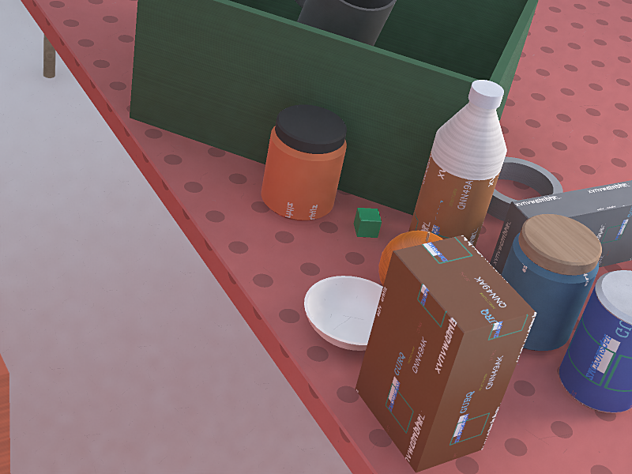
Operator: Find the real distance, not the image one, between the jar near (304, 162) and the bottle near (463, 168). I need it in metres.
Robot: About 0.158 m
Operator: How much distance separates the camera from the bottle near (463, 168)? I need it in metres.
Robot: About 0.979 m
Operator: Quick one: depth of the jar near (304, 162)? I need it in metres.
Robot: About 1.035 m
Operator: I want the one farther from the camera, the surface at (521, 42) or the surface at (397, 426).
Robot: The surface at (521, 42)
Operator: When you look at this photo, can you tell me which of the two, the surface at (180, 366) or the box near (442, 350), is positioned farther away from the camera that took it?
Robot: The surface at (180, 366)
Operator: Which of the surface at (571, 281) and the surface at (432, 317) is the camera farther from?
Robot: The surface at (571, 281)
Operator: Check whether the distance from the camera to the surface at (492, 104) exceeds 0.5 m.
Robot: Yes
